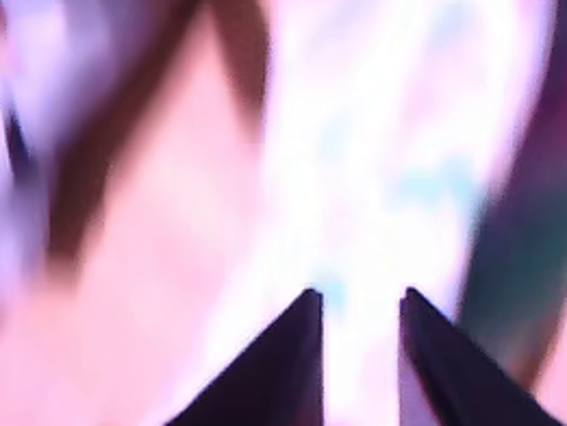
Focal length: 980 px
Relative to the camera, pixel (x=359, y=81) sits at a depth of 0.247 metres.
The camera sees pixel (x=150, y=220) at a depth of 0.284 metres.
The estimated depth of pixel (x=348, y=205) from the camera is 0.250 metres.
Pixel (x=220, y=355) is at a depth of 0.267 metres.
